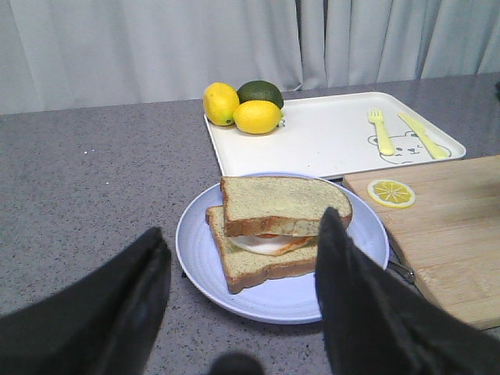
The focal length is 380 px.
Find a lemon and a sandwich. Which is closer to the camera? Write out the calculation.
Lemon: pixel (221, 101), depth ~ 64.9 cm
Sandwich: pixel (264, 226), depth ~ 38.3 cm
Compare the depths: 38.3 < 64.9
Closer to the camera: sandwich
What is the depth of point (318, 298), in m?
0.116
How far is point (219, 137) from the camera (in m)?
0.653
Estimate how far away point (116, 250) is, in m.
0.431
